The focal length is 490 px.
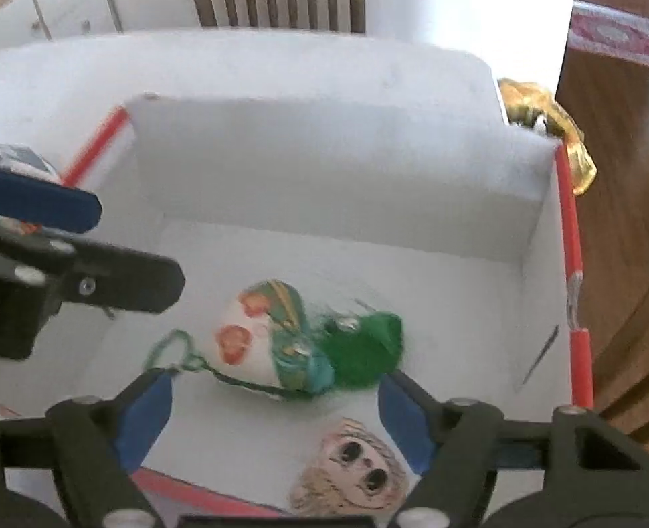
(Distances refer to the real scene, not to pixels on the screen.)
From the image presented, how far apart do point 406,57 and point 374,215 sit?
275 millimetres

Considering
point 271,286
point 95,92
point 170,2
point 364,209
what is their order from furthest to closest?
point 170,2, point 95,92, point 364,209, point 271,286

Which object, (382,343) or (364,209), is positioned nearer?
(382,343)

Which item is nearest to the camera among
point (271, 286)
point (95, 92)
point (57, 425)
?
point (57, 425)

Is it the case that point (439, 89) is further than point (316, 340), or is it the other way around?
point (439, 89)

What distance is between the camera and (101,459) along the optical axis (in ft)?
0.226

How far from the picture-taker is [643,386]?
468 millimetres

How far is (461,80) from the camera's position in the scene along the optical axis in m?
0.485

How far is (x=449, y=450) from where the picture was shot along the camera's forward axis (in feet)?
0.256

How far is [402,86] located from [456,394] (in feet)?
1.070

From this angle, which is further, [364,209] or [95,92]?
[95,92]

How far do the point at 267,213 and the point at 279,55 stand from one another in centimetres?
27.3

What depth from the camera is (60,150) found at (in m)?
0.463

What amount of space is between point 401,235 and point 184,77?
0.341m

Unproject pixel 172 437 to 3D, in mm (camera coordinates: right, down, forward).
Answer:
(-87, 102, 269)

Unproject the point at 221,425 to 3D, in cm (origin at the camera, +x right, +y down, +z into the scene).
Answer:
(-5.8, 9.3, 27.3)

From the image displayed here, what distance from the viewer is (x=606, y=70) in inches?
74.74

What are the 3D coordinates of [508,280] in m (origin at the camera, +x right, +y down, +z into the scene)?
(0.126, 0.011, 0.324)

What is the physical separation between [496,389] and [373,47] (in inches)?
16.33

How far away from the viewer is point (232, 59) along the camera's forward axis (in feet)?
1.772

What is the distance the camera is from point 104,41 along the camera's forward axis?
2.042 ft

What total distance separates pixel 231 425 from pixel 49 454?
0.203 metres

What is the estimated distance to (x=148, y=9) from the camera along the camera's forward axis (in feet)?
4.170
